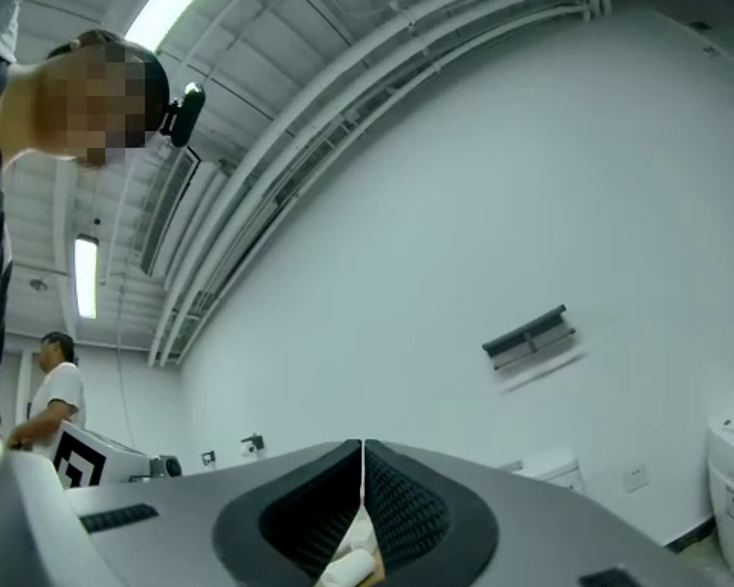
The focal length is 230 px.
- Of point (550, 331) and point (411, 461), which is a longer way from the camera?
- Point (550, 331).
- Of point (478, 327) and point (376, 412), which is a longer way from the camera?
- Point (376, 412).
- please estimate depth for point (180, 328)
Give it in cm. Round it.
- Approx. 248 cm.
